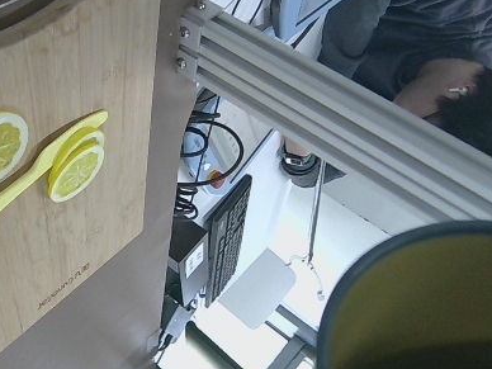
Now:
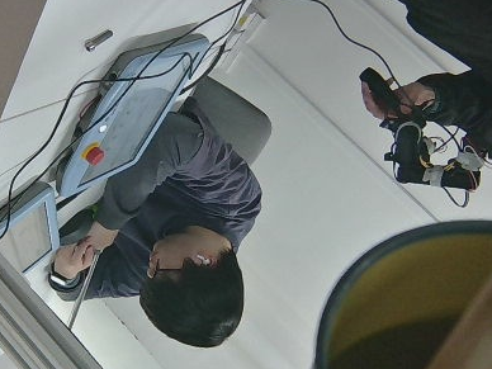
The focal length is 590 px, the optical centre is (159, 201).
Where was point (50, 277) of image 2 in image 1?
[283, 161]
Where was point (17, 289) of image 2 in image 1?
[279, 53]
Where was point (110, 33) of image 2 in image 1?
out of view
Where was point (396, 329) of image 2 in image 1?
out of view
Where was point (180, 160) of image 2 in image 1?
out of view
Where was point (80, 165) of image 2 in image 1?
out of view
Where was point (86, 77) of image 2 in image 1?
out of view
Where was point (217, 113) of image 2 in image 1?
out of view
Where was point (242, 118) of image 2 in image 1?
out of view
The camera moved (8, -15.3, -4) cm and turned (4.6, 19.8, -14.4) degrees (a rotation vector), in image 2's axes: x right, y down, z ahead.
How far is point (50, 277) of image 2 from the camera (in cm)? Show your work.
In image 1: (283, 161)
Lens distortion: small
Without the rotation = (283, 161) rotated by (-4.6, -19.8, 14.4) degrees = (79, 215)
Parallax in y = 215 - 277 = -62 px
Pixels from centre = 215 - 201 = 14 px
Depth = (focal length * move down - pixels from centre * move ahead) / parallax = (590 * (-15.3) - 14 * (-4)) / (-62) = (-9027 - (-56)) / (-62) = -8971 / (-62) = 144.7 cm
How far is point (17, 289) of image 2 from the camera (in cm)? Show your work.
In image 1: (279, 53)
Lens distortion: small
Without the rotation = (279, 53) rotated by (-4.6, -19.8, 14.4) degrees = (101, 113)
Parallax in y = 113 - 289 = -176 px
Pixels from centre = 113 - 201 = -88 px
Depth = (focal length * move down - pixels from centre * move ahead) / parallax = (590 * (-15.3) - (-88) * (-4)) / (-176) = (-9027 - 352) / (-176) = -9379 / (-176) = 53.3 cm
